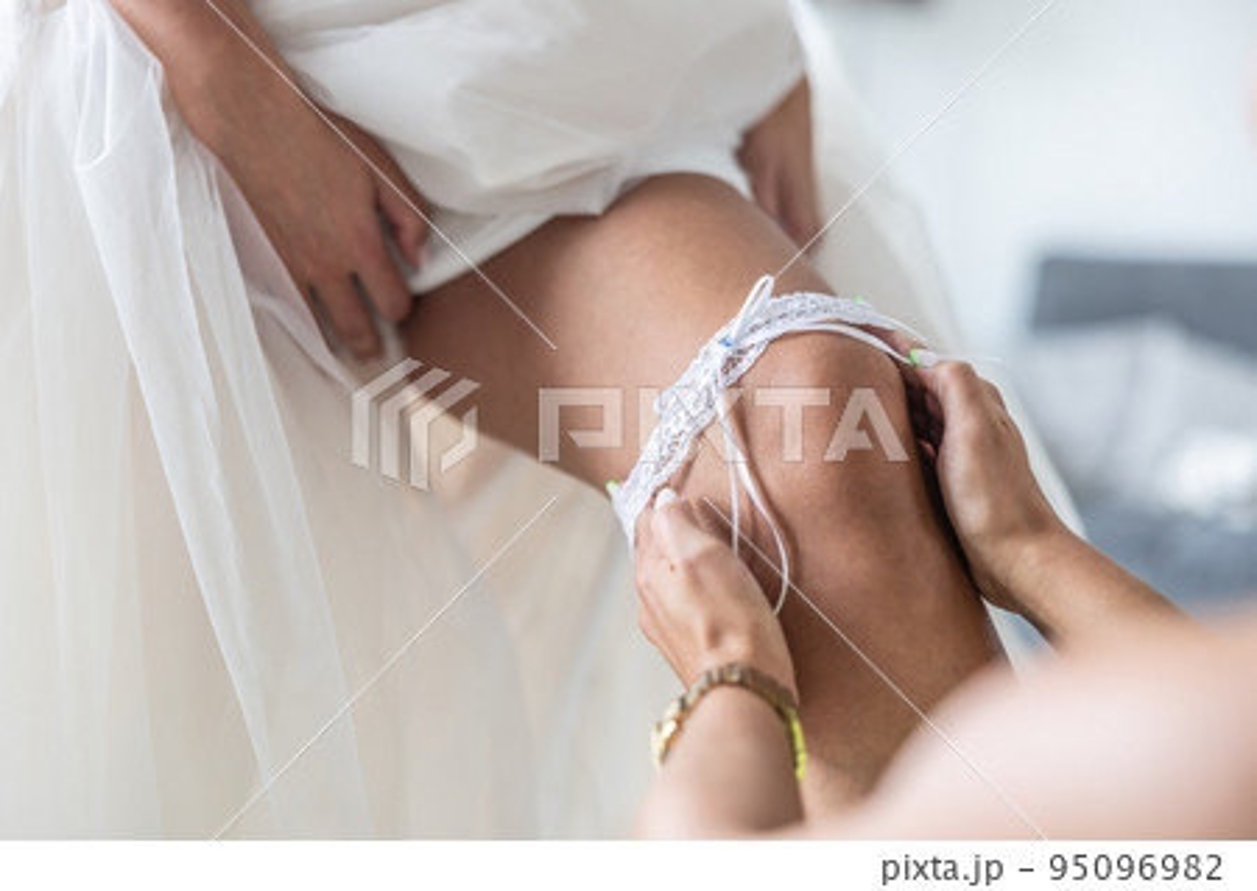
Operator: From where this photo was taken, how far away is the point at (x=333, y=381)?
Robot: 1.31 meters
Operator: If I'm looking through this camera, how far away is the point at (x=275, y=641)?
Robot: 1.21 meters
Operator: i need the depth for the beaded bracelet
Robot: 1.05 meters
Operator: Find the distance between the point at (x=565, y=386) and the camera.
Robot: 1.28 meters
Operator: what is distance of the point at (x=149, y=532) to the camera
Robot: 1.20 meters
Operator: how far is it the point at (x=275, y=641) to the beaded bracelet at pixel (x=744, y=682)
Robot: 0.29 meters
